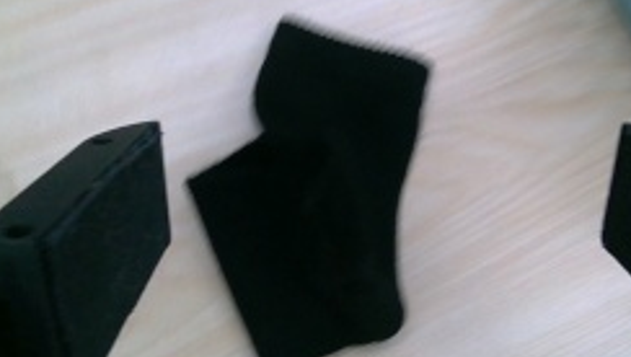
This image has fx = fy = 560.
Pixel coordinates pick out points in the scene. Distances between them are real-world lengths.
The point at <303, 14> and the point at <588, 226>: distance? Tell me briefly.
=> They're about 15.5 centimeters apart.
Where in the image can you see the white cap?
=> I'd need a view that shows the white cap, and this one doesn't.
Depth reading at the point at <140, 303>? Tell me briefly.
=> Maybe 23.1 centimeters.
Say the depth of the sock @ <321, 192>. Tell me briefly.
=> I'd say 22.9 centimeters.
